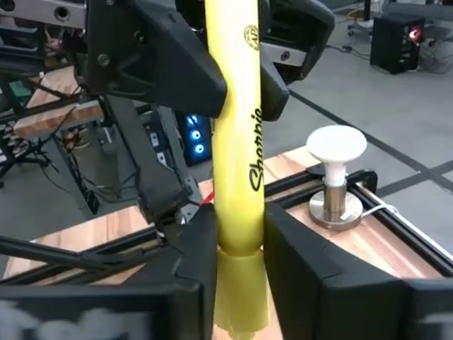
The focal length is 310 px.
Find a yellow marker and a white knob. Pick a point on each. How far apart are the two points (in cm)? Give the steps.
Yellow marker: at (232, 23), depth ≈ 9.5 cm
White knob: at (337, 143), depth ≈ 50.1 cm
Gap across the image ≈ 19.4 cm
Depth gap = 50.1 − 9.5 = 40.6 cm
Total distance = √(gap across the image² + depth gap²) = √(19.4² + 40.6²) = 45.0 cm
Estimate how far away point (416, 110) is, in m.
2.434
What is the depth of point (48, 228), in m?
2.043
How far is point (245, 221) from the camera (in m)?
0.096
